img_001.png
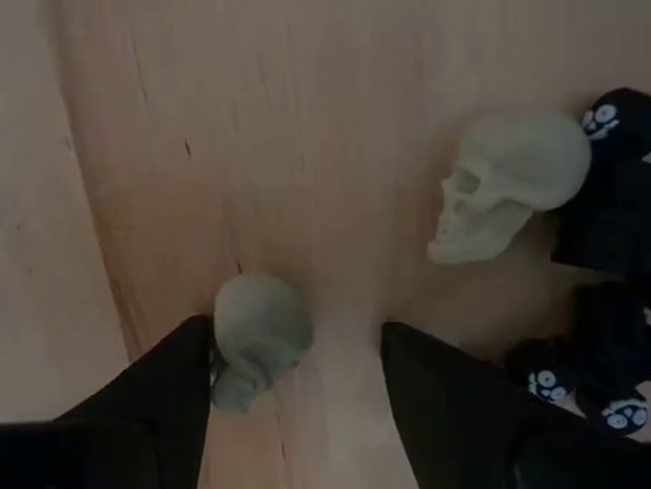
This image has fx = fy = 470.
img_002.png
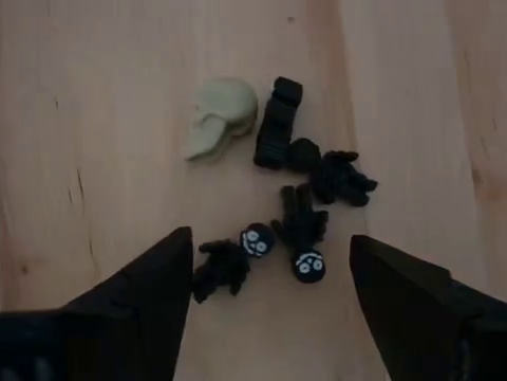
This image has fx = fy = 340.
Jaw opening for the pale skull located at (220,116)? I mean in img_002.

21 millimetres

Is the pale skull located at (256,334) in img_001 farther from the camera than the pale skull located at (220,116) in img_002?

no

